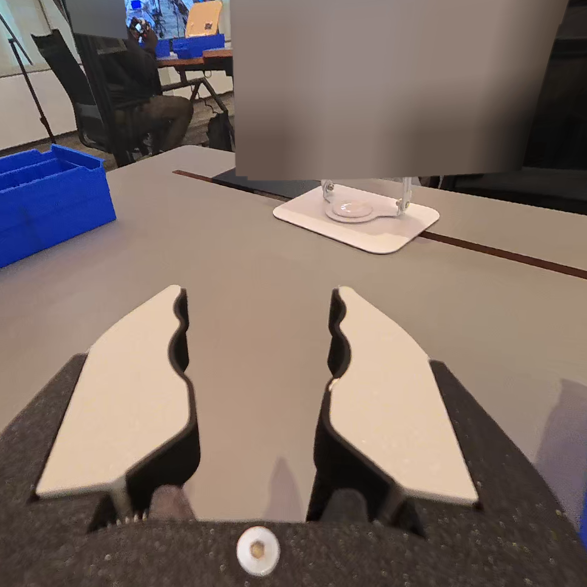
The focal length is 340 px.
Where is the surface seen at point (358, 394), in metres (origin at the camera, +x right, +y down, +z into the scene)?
(0.015, 0.024, 0.081)

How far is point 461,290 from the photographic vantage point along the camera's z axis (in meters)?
0.412

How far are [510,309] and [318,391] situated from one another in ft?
0.757

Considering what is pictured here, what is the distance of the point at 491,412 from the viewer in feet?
0.932

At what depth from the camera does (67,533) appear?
0.048 meters

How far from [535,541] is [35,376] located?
1.298 ft

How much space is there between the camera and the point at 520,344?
34.3 centimetres

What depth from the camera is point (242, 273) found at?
1.485ft

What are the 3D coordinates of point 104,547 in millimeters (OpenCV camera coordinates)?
(-27, 36, 44)

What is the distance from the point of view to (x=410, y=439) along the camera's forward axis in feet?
0.233

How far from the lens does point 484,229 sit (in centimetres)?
52.0

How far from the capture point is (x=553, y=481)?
9.51 inches

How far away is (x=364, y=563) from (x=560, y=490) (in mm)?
268

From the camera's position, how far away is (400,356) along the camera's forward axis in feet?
0.309

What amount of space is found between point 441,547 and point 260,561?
0.028 metres

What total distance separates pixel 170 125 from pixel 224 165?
210.8 centimetres

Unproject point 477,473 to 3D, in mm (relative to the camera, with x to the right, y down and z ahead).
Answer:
(34, 34, 66)

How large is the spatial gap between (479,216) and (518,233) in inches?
2.60
